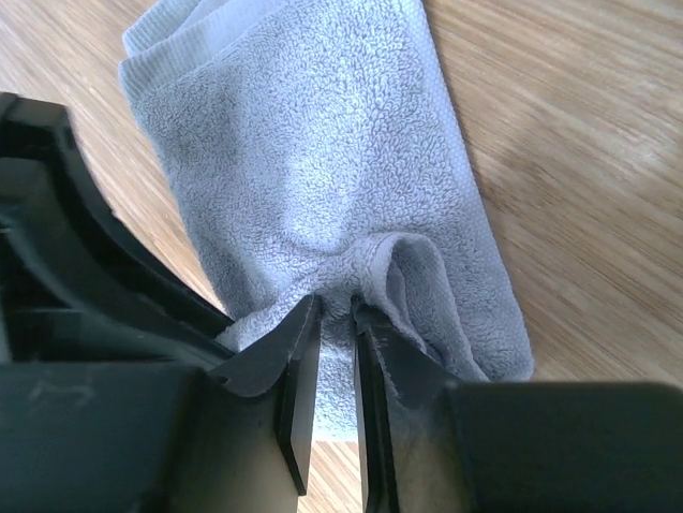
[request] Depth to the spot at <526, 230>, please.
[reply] 11.6cm
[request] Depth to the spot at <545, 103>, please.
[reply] 10.5cm
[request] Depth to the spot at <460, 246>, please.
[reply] 12.9cm
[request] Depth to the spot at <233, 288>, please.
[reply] 18.7cm
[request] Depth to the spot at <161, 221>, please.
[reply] 24.9cm
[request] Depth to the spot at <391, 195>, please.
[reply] 13.7cm
